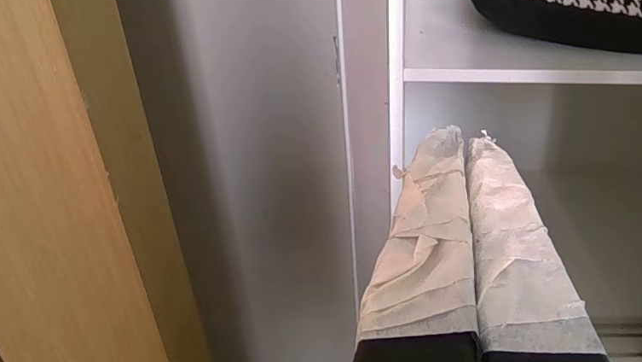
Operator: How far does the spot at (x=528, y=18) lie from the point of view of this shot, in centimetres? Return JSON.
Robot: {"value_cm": 69.8}
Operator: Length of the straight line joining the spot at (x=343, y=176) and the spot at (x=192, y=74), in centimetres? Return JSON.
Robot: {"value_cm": 19.7}
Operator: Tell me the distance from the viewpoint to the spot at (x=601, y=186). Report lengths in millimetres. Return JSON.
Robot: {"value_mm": 1174}
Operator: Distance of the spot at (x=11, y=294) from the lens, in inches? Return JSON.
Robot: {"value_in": 16.0}
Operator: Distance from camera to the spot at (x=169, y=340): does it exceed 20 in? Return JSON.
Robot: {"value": false}
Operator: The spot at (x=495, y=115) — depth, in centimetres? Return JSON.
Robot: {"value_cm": 118.2}
